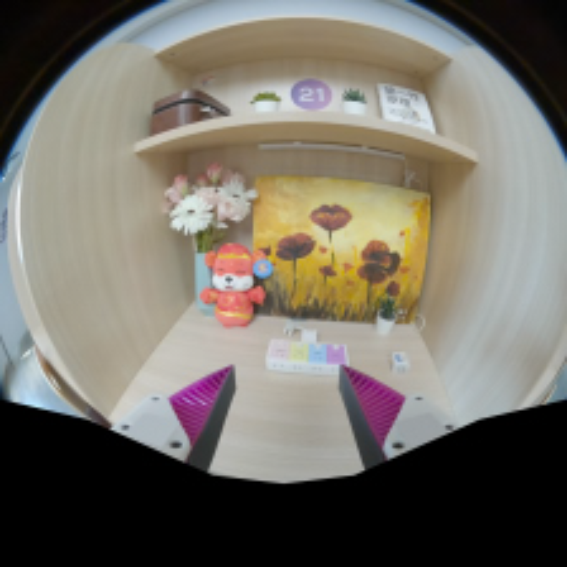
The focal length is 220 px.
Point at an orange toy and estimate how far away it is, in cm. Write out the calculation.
Position in the image: (234, 264)
Edge pixels: (230, 325), (236, 244)
Size in pixels = √((236 − 230)² + (325 − 244)²) = 81 px
Actual size ≈ 22.0 cm
Depth = focal length × actual size ÷ size in pixels = 220 × 22.0 ÷ 81 = 59.8 cm
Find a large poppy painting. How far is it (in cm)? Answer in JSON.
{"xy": [335, 246], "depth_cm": 57.2}
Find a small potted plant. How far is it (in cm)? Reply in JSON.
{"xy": [261, 102], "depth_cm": 34.8}
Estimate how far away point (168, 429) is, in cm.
6.9
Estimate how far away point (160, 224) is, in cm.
51.9
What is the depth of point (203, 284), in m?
0.605
